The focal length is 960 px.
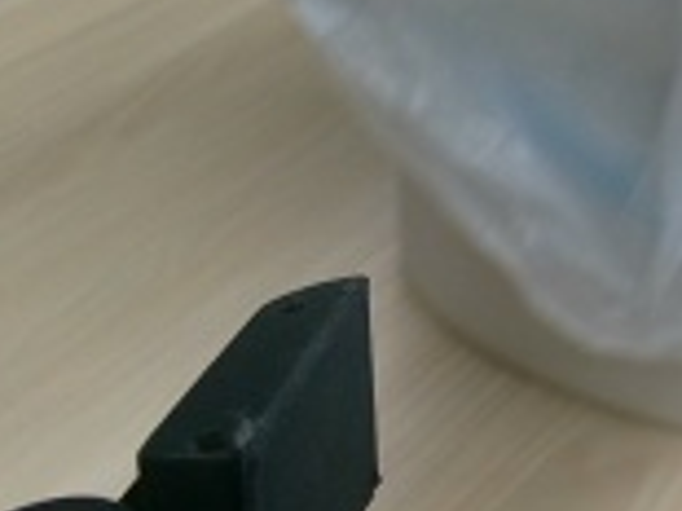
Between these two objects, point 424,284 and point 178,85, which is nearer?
point 424,284

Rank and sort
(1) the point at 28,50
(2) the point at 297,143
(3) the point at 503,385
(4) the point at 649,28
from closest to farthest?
(4) the point at 649,28 < (3) the point at 503,385 < (2) the point at 297,143 < (1) the point at 28,50

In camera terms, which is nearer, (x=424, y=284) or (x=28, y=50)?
(x=424, y=284)

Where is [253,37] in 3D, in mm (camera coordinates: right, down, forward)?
(-38, -102, 471)

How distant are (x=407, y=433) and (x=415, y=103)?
150 millimetres

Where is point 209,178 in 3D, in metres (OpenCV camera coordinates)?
(-0.051, -0.031, 0.417)

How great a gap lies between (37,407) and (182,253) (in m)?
0.08

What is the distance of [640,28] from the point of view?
0.20 meters

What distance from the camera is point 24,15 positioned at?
1.572ft

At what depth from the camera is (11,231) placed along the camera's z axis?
40.0cm

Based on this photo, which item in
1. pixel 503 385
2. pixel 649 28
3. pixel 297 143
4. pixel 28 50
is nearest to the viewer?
pixel 649 28

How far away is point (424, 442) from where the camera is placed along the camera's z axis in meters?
0.34

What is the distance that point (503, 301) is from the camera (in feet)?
1.07

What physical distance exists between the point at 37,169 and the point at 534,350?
215mm

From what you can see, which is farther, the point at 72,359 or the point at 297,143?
the point at 297,143

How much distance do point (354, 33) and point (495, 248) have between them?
0.06m

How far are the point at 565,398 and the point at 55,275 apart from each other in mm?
195

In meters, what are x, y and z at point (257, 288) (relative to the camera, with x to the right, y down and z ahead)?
(-0.030, 0.013, 0.381)

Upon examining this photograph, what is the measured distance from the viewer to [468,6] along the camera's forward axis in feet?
0.68

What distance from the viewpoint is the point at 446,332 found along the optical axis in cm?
36.7

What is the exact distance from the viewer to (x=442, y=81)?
0.735ft

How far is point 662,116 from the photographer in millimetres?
200

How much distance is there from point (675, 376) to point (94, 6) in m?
0.32
